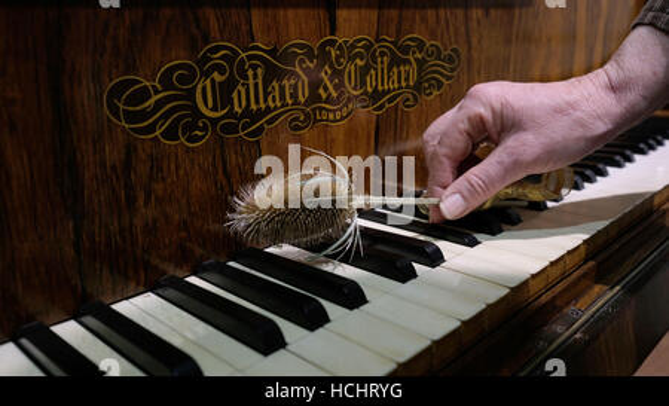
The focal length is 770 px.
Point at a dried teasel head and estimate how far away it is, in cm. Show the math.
Position in the image: (298, 211)
Endpoints: (228, 214), (354, 208)
Size in pixels = sqrt((354 - 228)^2 + (214 - 208)^2) = 126 px
Actual size: about 8.3 cm
Depth = focal length * actual size / size in pixels = 770 * 8.3 / 126 = 50.7 cm
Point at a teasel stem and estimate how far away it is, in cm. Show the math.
Position in the image: (376, 201)
Endpoints: (305, 201), (439, 201)
Size in pixels = 439 - 305 = 134 px
Actual size: about 9.2 cm
Depth = focal length * actual size / size in pixels = 770 * 9.2 / 134 = 52.9 cm
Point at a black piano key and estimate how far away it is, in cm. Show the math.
Position in the image: (266, 295)
Endpoints: (199, 266), (329, 320)
Size in pixels = sqrt((329 - 199)^2 + (320 - 266)^2) = 141 px
Actual size: about 8.6 cm
Depth = focal length * actual size / size in pixels = 770 * 8.6 / 141 = 47.0 cm
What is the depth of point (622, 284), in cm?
60.3
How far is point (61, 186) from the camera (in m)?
0.449
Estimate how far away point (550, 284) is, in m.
0.540
